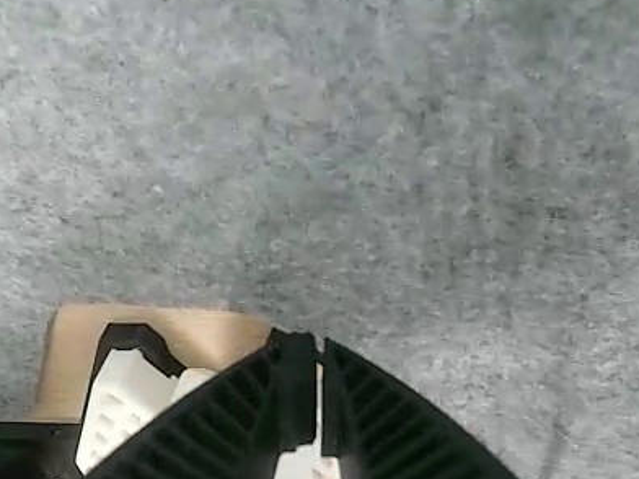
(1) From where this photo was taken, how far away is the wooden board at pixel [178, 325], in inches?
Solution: The wooden board at pixel [178, 325] sits about 8.8 inches away.
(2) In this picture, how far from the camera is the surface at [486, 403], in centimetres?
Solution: About 21.8 centimetres.
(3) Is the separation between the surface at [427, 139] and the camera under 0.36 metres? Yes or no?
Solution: yes
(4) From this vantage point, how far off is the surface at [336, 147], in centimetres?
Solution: Close to 17.3 centimetres.
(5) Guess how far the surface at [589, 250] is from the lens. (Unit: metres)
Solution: It's about 0.176 metres away.
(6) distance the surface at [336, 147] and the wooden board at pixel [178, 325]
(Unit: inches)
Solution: The distance is about 3.3 inches.
